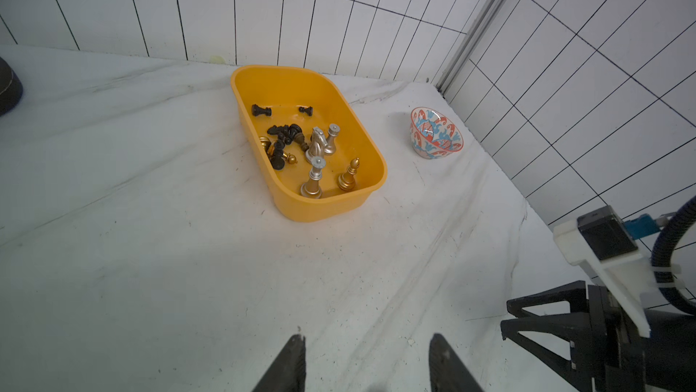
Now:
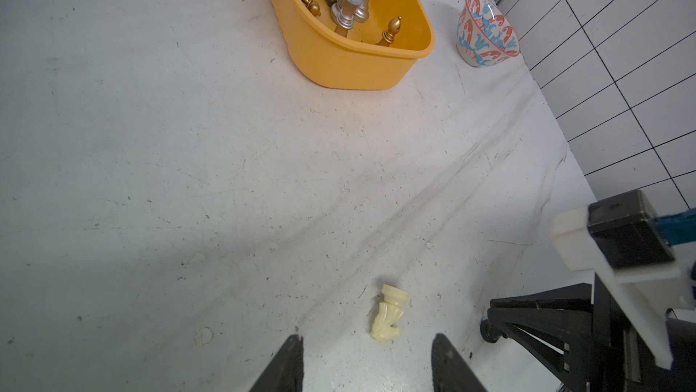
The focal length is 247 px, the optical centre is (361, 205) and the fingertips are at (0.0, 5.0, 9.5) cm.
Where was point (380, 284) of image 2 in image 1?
out of view
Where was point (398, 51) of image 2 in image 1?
[359, 191]
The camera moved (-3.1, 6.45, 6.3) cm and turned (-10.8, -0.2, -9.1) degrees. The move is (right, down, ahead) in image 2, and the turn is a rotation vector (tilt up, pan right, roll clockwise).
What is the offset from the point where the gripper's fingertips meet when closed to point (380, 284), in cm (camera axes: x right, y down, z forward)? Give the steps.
In image 1: out of view, so can't triangulate
Depth: about 21.9 cm
Right of the camera: about 1.7 cm
Down from the camera: about 6.6 cm
Offset = (right, down, depth) - fingertips = (1.7, 6.6, 21.9) - (0.0, 5.0, 9.5) = (1.7, 1.6, 12.4) cm
If I closed now, would that point be between the fingertips? no
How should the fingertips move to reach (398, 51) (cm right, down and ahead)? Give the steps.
In image 1: (359, 191)
Lens distortion: small, but non-square pixels can throw off triangulation
Depth: about 23.4 cm
Right of the camera: about 3.5 cm
Down from the camera: about -13.7 cm
Offset = (right, down, depth) - fingertips = (3.5, -13.7, 23.4) - (0.0, 5.0, 9.5) = (3.5, -18.7, 13.9) cm
If I closed now, would that point be between the fingertips? no
